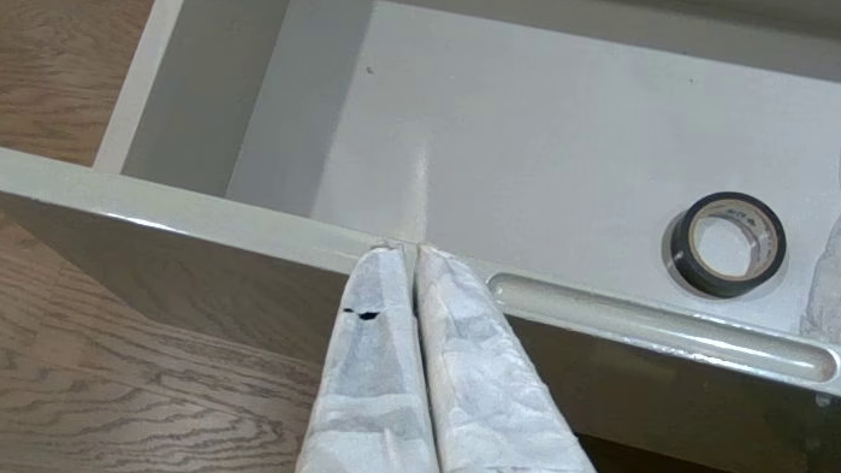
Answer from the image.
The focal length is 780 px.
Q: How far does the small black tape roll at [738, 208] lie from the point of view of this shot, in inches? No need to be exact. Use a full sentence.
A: From the lens, the small black tape roll at [738, 208] is about 19 inches away.
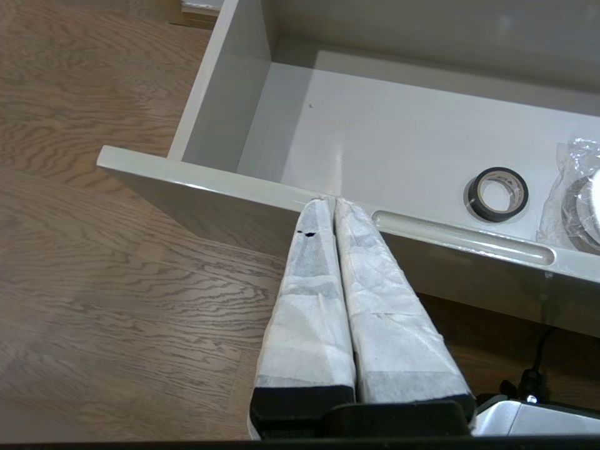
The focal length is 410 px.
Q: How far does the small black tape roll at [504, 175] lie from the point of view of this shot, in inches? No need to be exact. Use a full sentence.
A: From the lens, the small black tape roll at [504, 175] is about 19 inches away.
